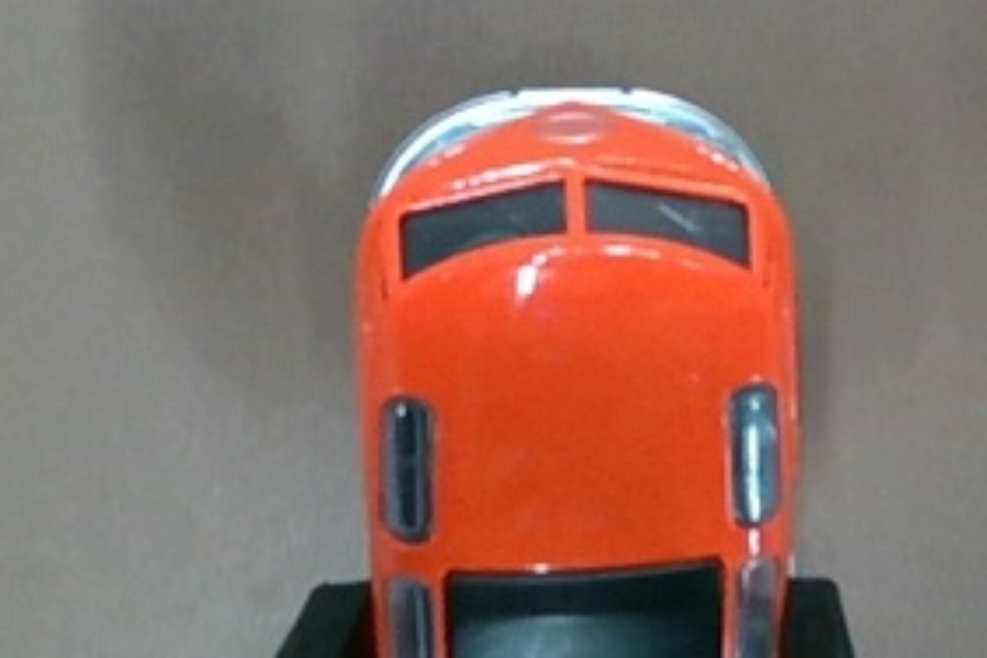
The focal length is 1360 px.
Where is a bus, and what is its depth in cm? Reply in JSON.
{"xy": [575, 327], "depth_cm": 13.3}
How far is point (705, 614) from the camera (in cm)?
13.6
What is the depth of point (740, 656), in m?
0.138
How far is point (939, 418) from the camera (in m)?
0.186
